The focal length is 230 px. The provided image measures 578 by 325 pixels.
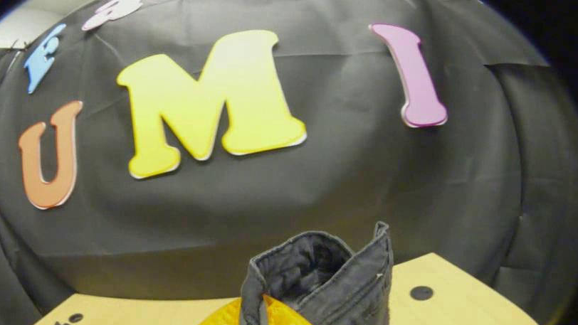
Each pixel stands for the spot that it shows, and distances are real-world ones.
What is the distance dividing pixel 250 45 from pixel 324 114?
0.204 meters

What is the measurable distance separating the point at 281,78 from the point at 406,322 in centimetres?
50.2

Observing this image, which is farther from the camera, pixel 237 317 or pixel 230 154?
pixel 230 154

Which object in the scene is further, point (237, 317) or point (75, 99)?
point (75, 99)

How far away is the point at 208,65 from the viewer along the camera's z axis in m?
0.365

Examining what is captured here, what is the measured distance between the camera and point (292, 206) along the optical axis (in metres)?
0.375

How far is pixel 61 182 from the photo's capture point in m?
0.314

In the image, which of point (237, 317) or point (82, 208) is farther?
point (82, 208)

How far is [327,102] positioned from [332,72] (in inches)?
2.97

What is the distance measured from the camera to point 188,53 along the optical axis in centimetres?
36.4

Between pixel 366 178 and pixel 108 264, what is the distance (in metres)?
0.584

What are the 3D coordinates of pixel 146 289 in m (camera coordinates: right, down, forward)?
(-0.321, 0.319, 0.362)

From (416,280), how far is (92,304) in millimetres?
802

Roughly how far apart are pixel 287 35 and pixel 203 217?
42.5 cm

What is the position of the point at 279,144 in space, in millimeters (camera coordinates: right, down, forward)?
(-15, -33, 371)

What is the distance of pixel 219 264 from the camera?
0.372 m

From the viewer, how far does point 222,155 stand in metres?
0.359

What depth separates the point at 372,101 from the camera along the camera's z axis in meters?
0.396

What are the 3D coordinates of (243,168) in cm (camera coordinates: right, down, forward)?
(-7.3, 1.1, 36.3)

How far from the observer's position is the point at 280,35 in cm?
39.1

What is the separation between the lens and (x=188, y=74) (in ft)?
1.178
